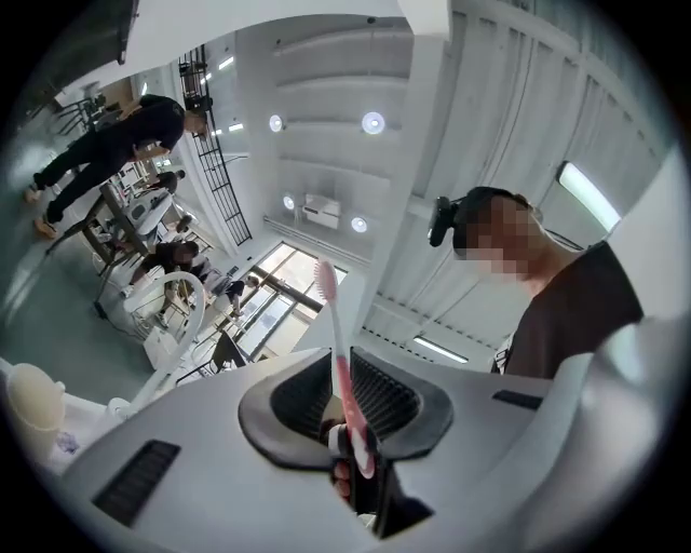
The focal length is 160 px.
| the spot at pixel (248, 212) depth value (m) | 5.7 |
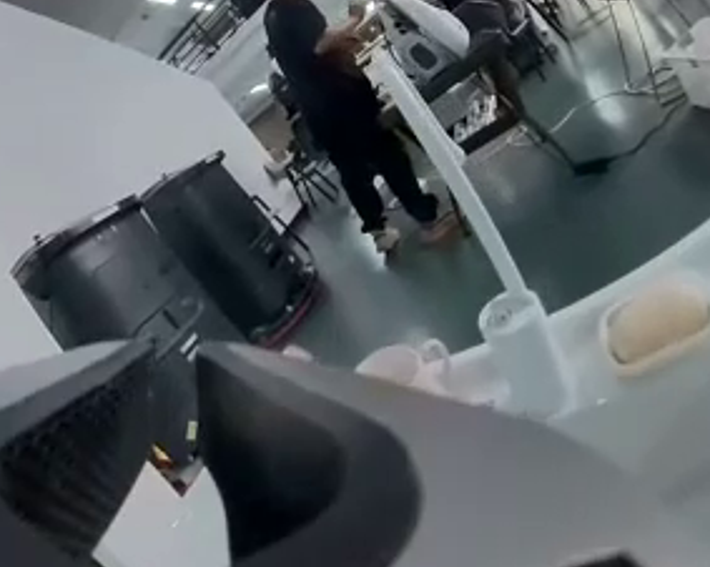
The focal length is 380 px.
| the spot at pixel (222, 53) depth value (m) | 5.1 |
